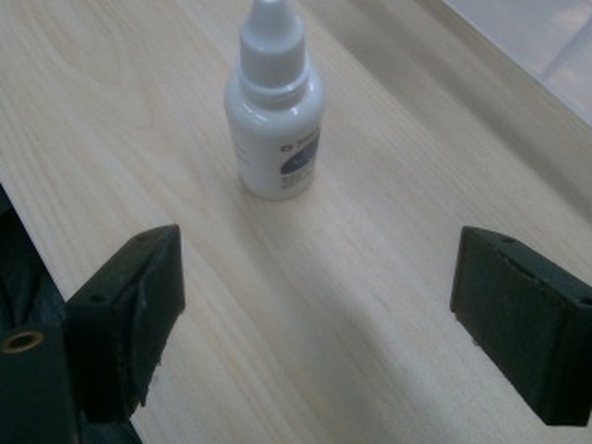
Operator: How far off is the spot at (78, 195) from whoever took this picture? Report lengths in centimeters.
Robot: 15.8 centimeters
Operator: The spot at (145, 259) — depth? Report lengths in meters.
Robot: 0.078 meters
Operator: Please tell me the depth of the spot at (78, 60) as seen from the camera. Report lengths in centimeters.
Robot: 18.1 centimeters
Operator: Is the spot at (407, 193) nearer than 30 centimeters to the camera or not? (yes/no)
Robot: yes
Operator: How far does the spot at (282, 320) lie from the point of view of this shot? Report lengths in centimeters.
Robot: 14.4 centimeters
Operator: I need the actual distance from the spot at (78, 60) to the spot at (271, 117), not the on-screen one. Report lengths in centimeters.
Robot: 12.5 centimeters
